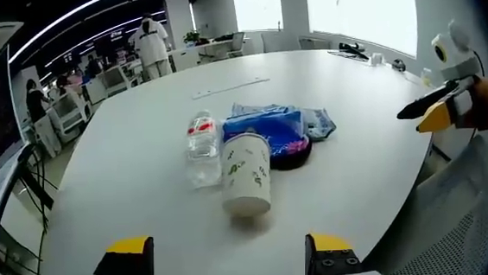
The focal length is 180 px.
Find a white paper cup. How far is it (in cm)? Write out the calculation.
Position in the image: (245, 155)
Opposite edges: (245, 133), (247, 216)
Size in the image = sqrt((247 - 245)**2 + (216 - 133)**2) = 83 px
Physical size ~ 9.8 cm
Depth = focal length * physical size / size in the image = 180 * 9.8 / 83 = 21.3 cm
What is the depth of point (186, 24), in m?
4.545
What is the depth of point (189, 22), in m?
4.574
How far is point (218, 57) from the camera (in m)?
3.292
